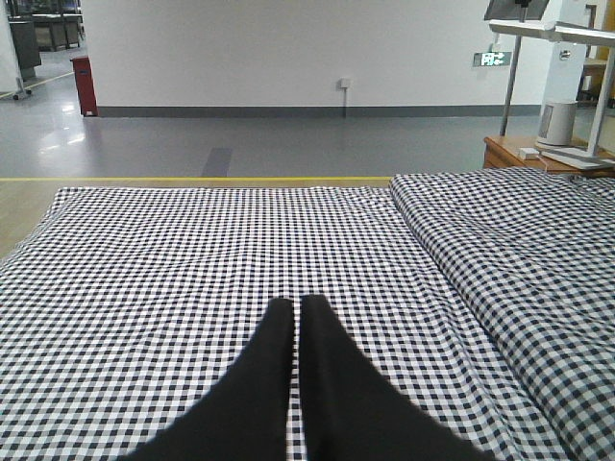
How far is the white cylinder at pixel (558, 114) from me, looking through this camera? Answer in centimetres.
186.0 centimetres
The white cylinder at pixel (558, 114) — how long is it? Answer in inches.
6.7 inches
